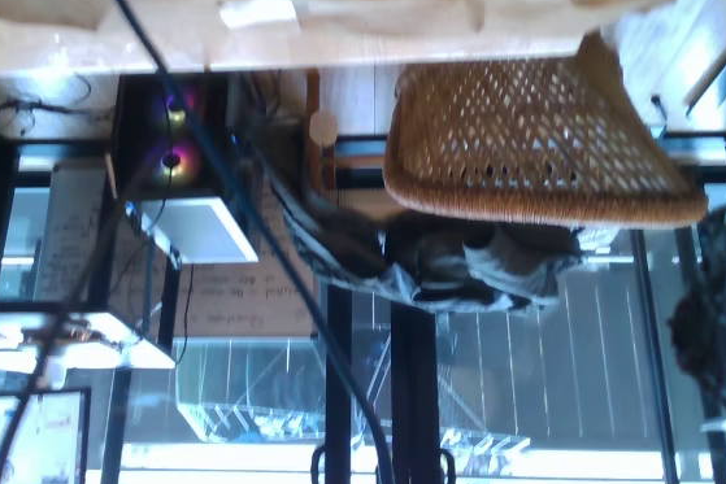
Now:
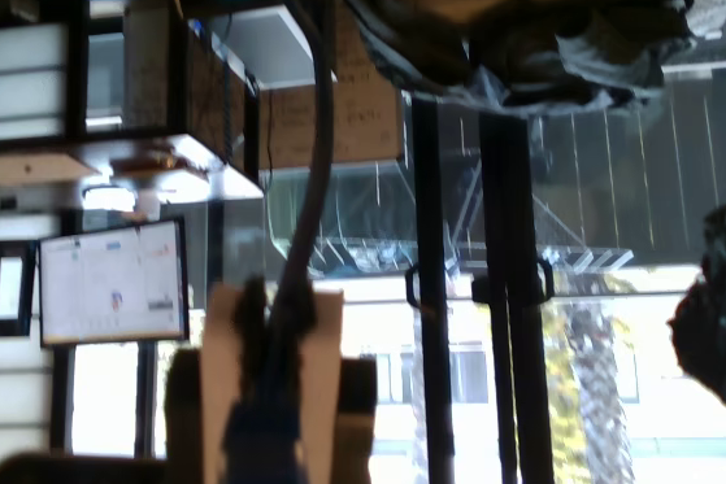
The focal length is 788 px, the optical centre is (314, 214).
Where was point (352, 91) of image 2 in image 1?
[272, 266]
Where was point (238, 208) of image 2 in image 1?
[146, 372]
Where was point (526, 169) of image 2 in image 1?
[433, 351]
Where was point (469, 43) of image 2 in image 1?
[385, 238]
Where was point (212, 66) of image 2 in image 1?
[138, 240]
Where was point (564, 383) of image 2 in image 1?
out of view
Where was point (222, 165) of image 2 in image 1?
[138, 340]
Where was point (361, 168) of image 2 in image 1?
[274, 341]
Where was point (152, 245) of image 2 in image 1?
[53, 415]
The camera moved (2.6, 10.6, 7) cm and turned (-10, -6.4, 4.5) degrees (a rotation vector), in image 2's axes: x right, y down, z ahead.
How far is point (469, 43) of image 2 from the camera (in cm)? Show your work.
Match in image 1: (385, 238)
Lens distortion: small
With the camera's turn undone = (385, 238) rotated by (10, 6.4, -4.5) degrees = (473, 90)
Disparity in y = 90 - 43 = 47 px
Pixels from centre = 90 - 214 = -124 px
Depth = (focal length * move down - pixels from centre * move ahead) / disparity = (788 * 10.6 - (-124) * 7) / 47 = (8352.8 - (-868)) / 47 = 9220.8 / 47 = 196.2 cm
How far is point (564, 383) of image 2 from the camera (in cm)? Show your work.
Match in image 1: out of view, so can't triangulate
Depth ≈ 331.9 cm
